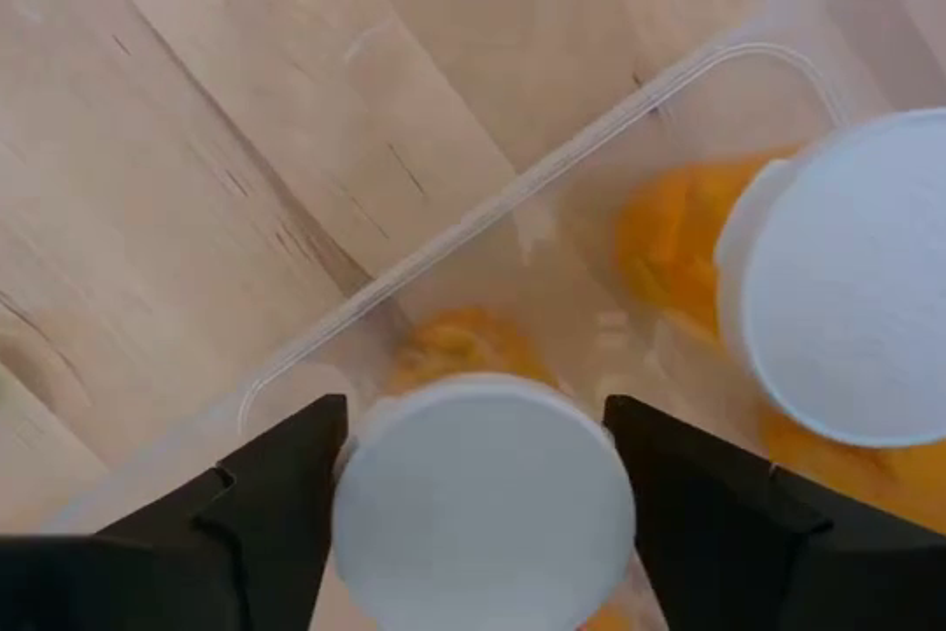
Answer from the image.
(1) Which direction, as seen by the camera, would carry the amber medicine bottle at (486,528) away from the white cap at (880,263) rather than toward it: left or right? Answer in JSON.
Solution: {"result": "left"}
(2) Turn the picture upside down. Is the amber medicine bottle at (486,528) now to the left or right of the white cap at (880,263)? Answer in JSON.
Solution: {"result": "right"}
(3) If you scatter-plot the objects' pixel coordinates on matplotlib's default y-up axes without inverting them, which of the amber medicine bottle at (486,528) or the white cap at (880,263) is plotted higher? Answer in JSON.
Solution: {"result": "the amber medicine bottle"}
